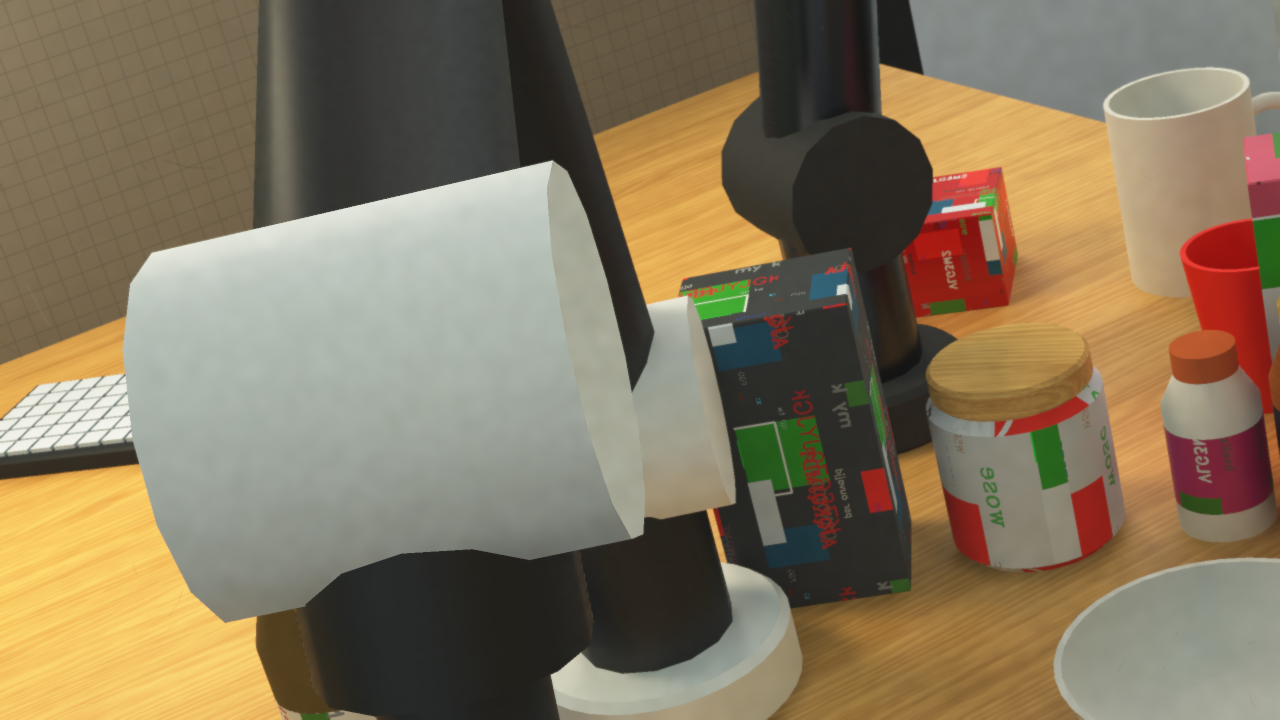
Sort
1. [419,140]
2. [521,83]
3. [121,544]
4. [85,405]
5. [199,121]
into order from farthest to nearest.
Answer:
[199,121] → [85,405] → [121,544] → [521,83] → [419,140]

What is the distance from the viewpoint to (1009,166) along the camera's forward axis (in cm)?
149.6

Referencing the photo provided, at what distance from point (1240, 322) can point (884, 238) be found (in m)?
0.19

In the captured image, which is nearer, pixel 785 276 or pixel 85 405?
pixel 785 276

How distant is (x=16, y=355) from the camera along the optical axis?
1653 millimetres

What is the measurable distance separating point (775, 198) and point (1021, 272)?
0.29 m

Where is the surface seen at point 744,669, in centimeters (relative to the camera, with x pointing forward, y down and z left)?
(91.6, 13.7, -4.6)

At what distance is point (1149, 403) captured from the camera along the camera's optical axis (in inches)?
43.99

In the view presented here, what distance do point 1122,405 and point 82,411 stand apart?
735 mm

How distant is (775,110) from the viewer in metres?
1.09

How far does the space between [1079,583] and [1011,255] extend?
0.38 m

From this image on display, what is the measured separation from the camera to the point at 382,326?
47.0cm

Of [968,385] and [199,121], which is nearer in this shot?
[968,385]

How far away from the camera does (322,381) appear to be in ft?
1.54

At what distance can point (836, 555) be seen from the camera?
1.00 meters

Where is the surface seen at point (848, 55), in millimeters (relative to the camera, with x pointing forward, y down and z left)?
(1073, -158, -108)

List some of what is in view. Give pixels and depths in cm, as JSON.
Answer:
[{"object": "box", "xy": [805, 430], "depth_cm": 97.3}]

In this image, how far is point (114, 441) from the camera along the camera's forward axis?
139.7 cm
